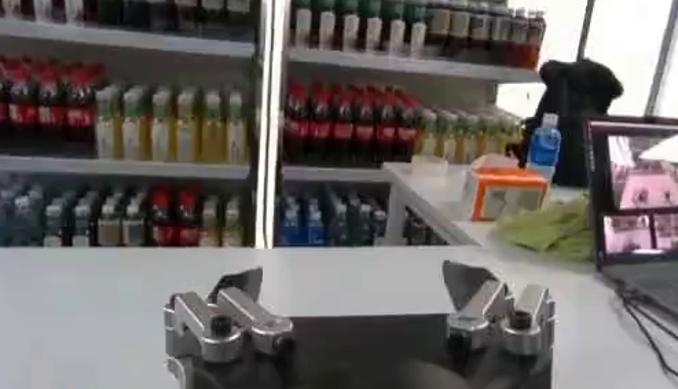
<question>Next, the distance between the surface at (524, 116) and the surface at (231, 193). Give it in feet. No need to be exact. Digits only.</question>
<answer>4</answer>
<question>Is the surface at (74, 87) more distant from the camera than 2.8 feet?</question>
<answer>yes</answer>
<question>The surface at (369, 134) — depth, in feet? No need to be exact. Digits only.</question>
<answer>5</answer>
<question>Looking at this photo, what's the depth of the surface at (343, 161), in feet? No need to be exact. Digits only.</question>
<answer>5</answer>
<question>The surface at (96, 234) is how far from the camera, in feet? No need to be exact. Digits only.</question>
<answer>5</answer>
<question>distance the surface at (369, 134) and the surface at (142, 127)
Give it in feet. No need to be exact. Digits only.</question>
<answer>2</answer>
